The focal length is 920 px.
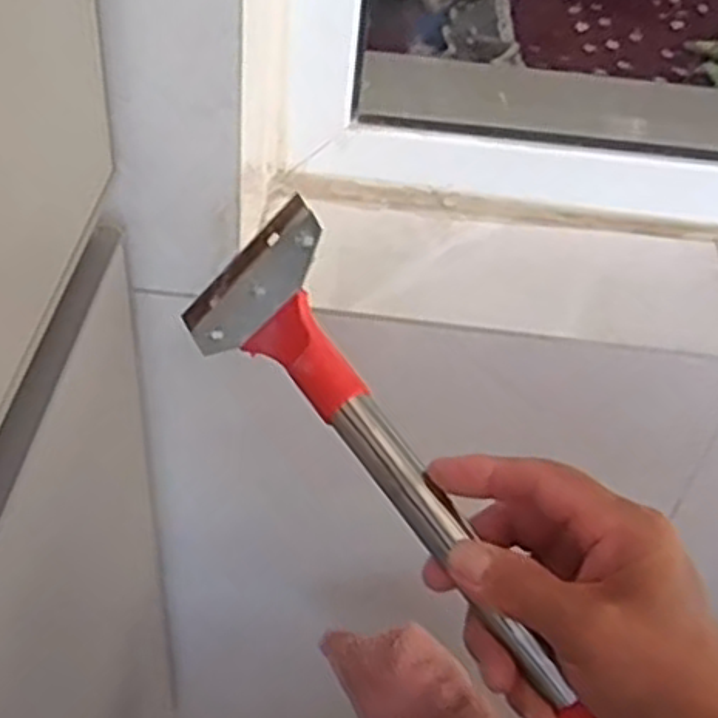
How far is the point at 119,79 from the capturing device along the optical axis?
40.7 centimetres

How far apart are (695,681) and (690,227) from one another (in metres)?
0.298

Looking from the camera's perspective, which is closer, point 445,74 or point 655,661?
point 655,661

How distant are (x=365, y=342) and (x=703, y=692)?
233 millimetres

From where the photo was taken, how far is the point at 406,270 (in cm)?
51.6

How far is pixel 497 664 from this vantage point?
1.245ft

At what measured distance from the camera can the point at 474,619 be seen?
393mm

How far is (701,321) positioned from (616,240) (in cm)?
7.3

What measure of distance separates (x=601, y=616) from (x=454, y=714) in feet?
0.649

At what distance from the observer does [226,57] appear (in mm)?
397

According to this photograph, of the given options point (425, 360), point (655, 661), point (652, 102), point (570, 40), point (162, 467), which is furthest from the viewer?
point (570, 40)

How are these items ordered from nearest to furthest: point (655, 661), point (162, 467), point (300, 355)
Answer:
point (655, 661) < point (300, 355) < point (162, 467)

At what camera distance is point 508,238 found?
21.21 inches

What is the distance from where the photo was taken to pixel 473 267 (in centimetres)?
52.1

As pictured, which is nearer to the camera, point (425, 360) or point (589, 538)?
point (589, 538)

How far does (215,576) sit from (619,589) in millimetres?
356

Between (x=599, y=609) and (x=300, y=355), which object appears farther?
(x=300, y=355)

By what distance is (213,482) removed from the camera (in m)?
0.565

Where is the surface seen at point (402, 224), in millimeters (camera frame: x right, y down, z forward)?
(24, -75, 539)

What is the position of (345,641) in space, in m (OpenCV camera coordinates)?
(-0.008, 0.168, 0.536)

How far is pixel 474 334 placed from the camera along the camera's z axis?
480mm

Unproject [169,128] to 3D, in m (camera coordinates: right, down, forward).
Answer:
(-0.085, -0.102, 0.418)

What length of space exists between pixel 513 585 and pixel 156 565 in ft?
1.044
